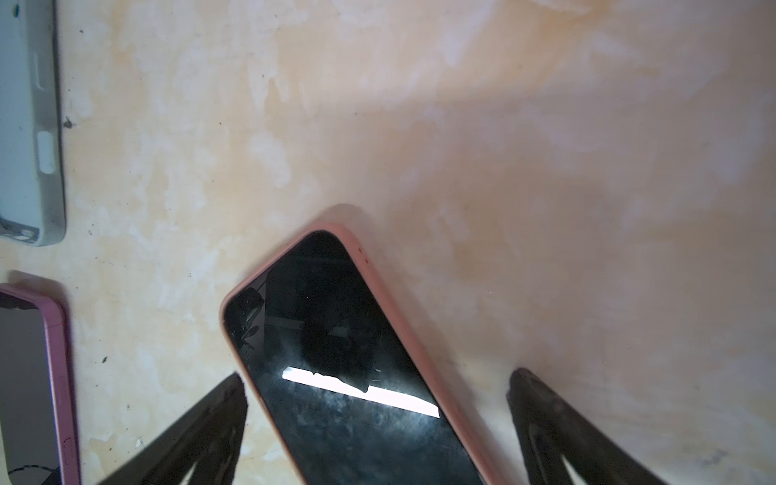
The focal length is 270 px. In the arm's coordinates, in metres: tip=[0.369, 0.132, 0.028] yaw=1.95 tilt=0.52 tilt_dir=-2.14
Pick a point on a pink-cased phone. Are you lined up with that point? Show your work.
Pink-cased phone: pixel (63, 437)
Where the gripper would land: (378, 375)
Error right in the picture ≈ -0.214 m
Error up in the picture ≈ -0.080 m
Picture right, in the arm's axes = (cos(yaw), sin(yaw)) = (cos(1.95), sin(1.95)) = (-0.370, 0.929)
Picture up, in the arm's axes = (-sin(yaw), cos(yaw)) = (-0.929, -0.370)
Move = error right · picture right + error up · picture up = -0.214 · (-0.370, 0.929) + (-0.080) · (-0.929, -0.370) = (0.154, -0.169) m
New position = tip + move = (0.369, 0.132) + (0.154, -0.169) = (0.523, -0.037) m
Distance to move = √(0.154² + (-0.169)²) = 0.229 m
Lined up (within 0.02 m)? 0.229 ≥ 0.02, so no
